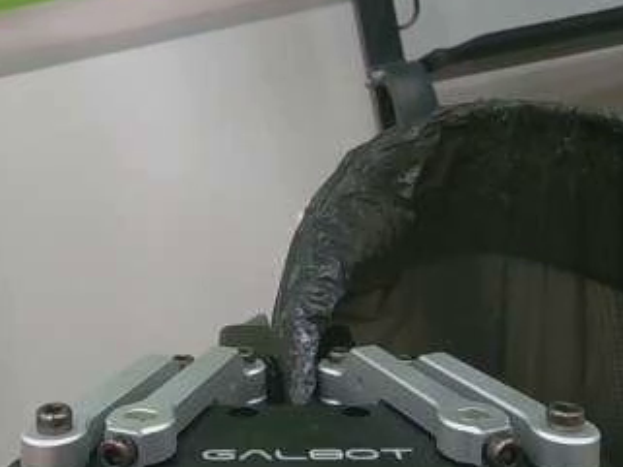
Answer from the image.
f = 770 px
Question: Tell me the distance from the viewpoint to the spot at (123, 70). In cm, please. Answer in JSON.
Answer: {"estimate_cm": 95.7}

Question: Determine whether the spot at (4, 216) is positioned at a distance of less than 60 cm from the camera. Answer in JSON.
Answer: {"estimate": false}

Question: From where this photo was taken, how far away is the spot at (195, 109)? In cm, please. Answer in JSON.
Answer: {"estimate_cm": 96.7}

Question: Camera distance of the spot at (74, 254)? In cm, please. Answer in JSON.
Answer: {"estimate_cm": 98.5}

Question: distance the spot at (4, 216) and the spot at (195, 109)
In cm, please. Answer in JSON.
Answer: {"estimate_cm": 28.8}

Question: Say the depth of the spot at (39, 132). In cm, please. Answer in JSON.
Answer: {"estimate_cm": 96.3}

